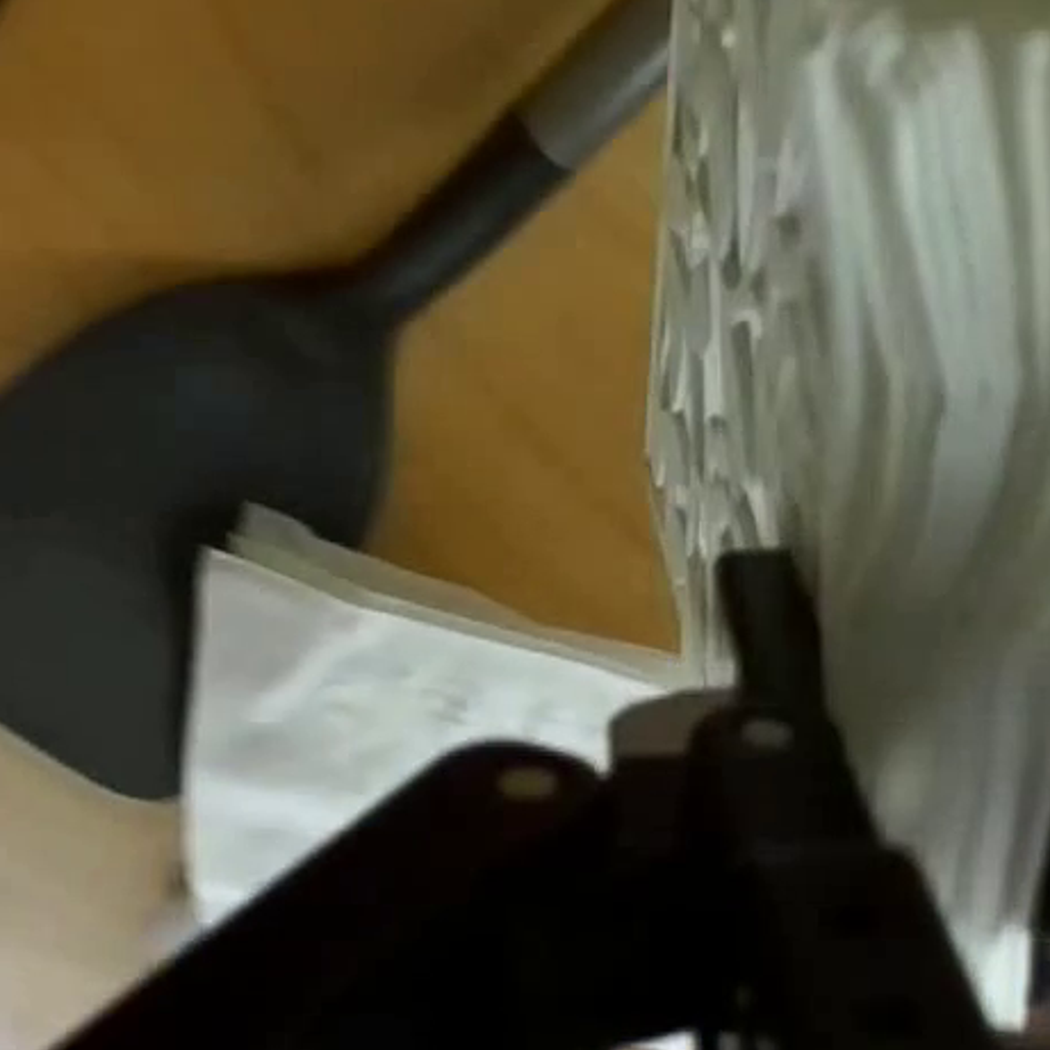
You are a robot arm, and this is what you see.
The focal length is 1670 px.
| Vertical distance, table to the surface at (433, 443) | 0.0 centimeters |
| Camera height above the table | 34.3 centimeters |
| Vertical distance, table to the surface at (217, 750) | 5.1 centimeters |
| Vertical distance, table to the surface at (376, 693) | 5.5 centimeters |
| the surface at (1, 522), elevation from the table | 3.6 centimeters |
